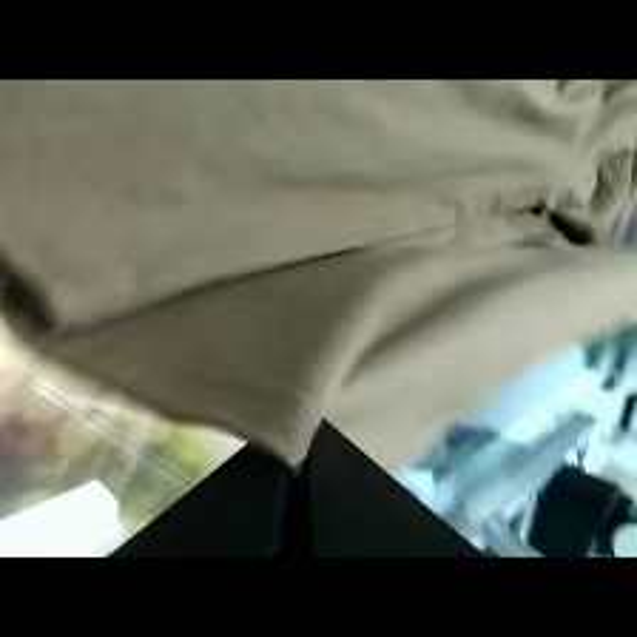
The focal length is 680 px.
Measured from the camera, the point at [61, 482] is 28.9 cm away.
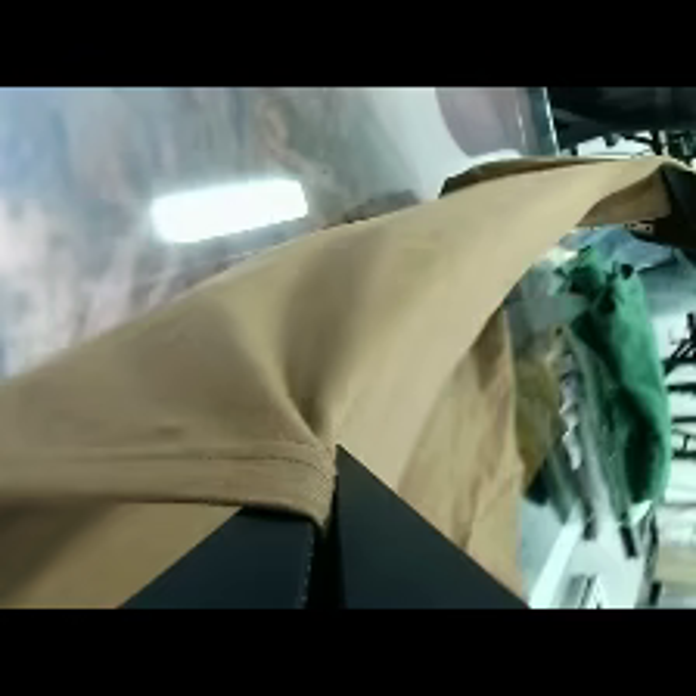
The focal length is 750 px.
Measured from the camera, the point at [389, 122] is 67.2 cm away.
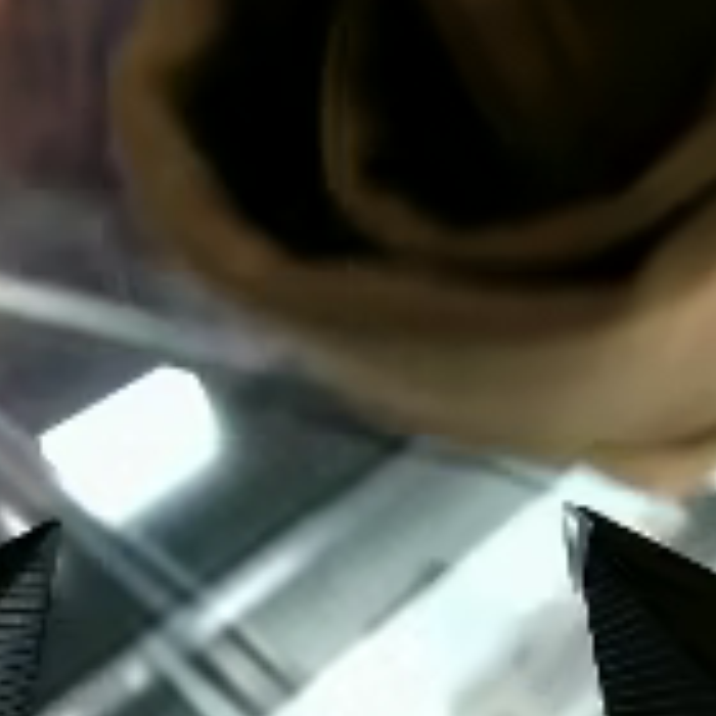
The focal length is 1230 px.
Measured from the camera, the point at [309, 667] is 30.8 cm away.
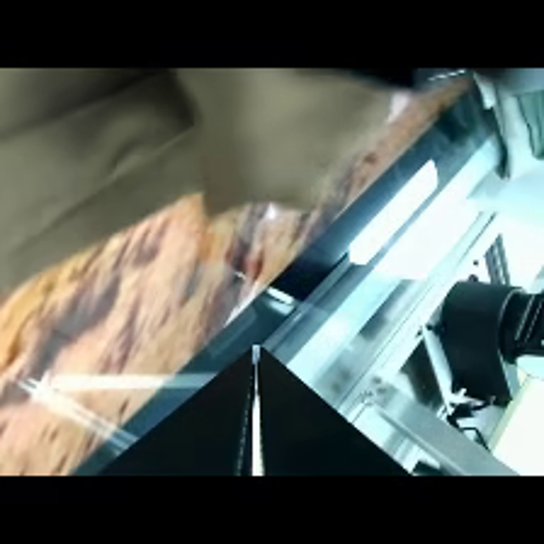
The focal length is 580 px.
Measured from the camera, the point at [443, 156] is 72.5 cm away.
